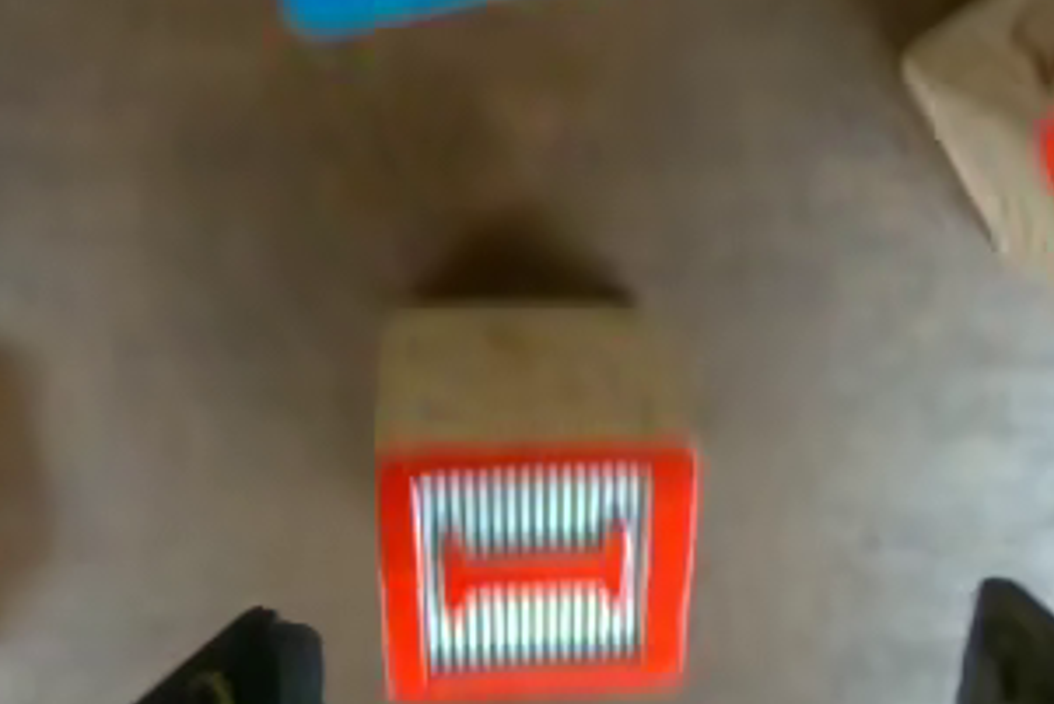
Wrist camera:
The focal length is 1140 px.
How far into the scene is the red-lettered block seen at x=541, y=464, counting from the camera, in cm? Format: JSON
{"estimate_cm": 10.5}

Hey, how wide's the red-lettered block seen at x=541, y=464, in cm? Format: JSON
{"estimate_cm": 2.9}

